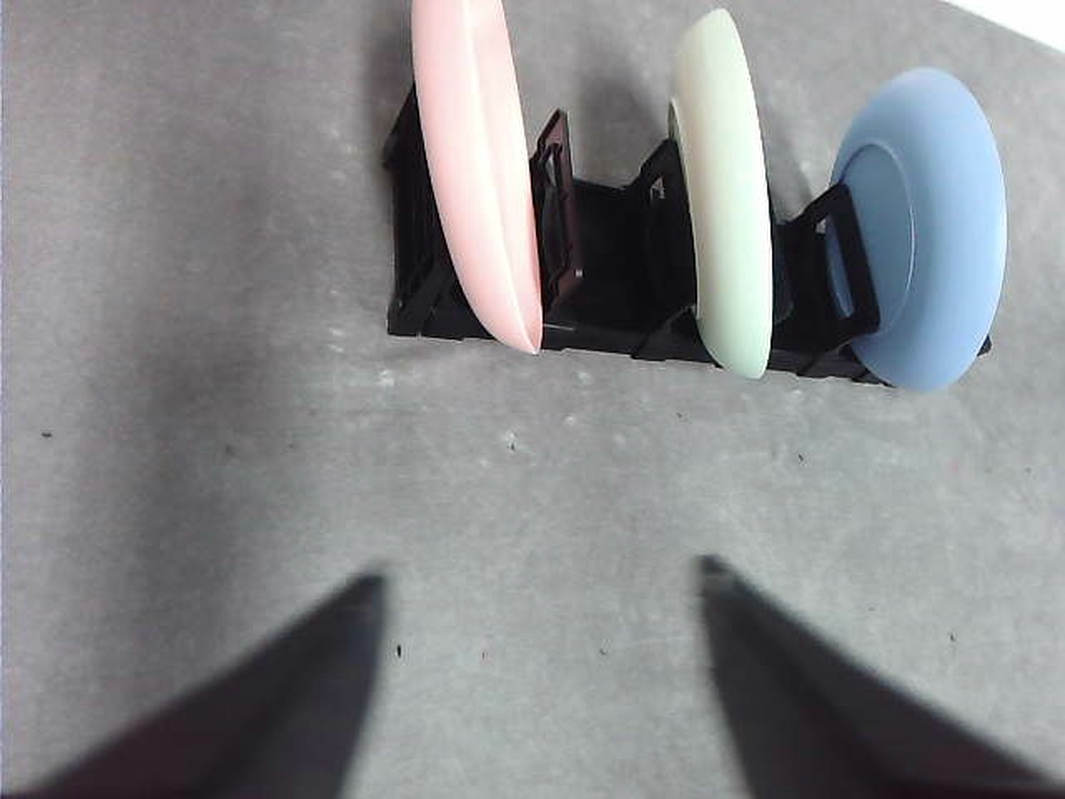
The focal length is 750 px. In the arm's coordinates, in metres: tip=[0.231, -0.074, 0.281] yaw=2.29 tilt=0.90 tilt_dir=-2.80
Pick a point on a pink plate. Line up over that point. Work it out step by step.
Pink plate: at (463, 65)
Where the gripper would land: (302, 707)
Offset right in the picture: about 0.002 m
Offset up in the picture: about 0.201 m
Picture right, in the arm's axes = (cos(yaw), sin(yaw)) = (cos(2.29), sin(2.29)) = (-0.659, 0.752)
Picture up, in the arm's axes = (-sin(yaw), cos(yaw)) = (-0.752, -0.659)
Move = offset right * picture right + offset up * picture up = 0.002 * (-0.659, 0.752) + 0.201 * (-0.752, -0.659) = (-0.152, -0.131) m
Target = tip + move = (0.231, -0.074) + (-0.152, -0.131) = (0.079, -0.205) m
Distance to move = sqrt((-0.152)^2 + (-0.131)^2) = 0.201 m
Lined up to begin with (within 0.02 m)? 0.201 >= 0.02, so no
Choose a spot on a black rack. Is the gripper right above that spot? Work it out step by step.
Black rack: at (616, 245)
Where the gripper would land: (302, 707)
Offset right in the picture: about 0.154 m
Offset up in the picture: about 0.276 m
Picture right, in the arm's axes = (cos(yaw), sin(yaw)) = (cos(2.29), sin(2.29)) = (-0.659, 0.752)
Picture up, in the arm's axes = (-sin(yaw), cos(yaw)) = (-0.752, -0.659)
Move = offset right * picture right + offset up * picture up = 0.154 * (-0.659, 0.752) + 0.276 * (-0.752, -0.659) = (-0.309, -0.066) m
Target = tip + move = (0.231, -0.074) + (-0.309, -0.066) = (-0.078, -0.140) m
Distance to move = sqrt((-0.309)^2 + (-0.066)^2) = 0.316 m
Lined up (within 0.02 m)? 0.316 >= 0.02, so no
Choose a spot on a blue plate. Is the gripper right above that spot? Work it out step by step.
Blue plate: at (919, 165)
Where the gripper would land: (302, 707)
Offset right in the picture: about 0.260 m
Offset up in the picture: about 0.264 m
Picture right, in the arm's axes = (cos(yaw), sin(yaw)) = (cos(2.29), sin(2.29)) = (-0.659, 0.752)
Picture up, in the arm's axes = (-sin(yaw), cos(yaw)) = (-0.752, -0.659)
Move = offset right * picture right + offset up * picture up = 0.260 * (-0.659, 0.752) + 0.264 * (-0.752, -0.659) = (-0.370, 0.022) m
Target = tip + move = (0.231, -0.074) + (-0.370, 0.022) = (-0.139, -0.052) m
Distance to move = sqrt((-0.370)^2 + 0.022^2) = 0.371 m
Lined up (within 0.02 m)? 0.371 >= 0.02, so no
